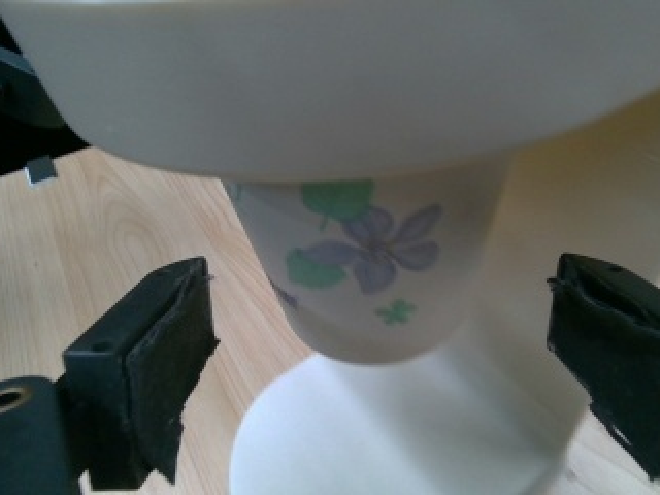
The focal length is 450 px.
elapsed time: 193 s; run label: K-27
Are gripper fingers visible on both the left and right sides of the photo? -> Yes, on both sides.
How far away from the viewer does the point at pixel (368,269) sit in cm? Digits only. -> 8.2
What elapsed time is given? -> The elapsed time is 193 s.
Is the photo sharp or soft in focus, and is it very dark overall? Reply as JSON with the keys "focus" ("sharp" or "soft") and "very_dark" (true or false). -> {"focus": "soft", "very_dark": false}
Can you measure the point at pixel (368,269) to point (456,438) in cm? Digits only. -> 13.0
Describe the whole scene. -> A pale, tapered cup-like object with a purple flower and green leaves printed on it sits in the middle of the view, with a large smooth whitish shape above it. A white rounded surface and light wood-grain are visible below. Black gripper fingers with ragged edges come in from the left and right.
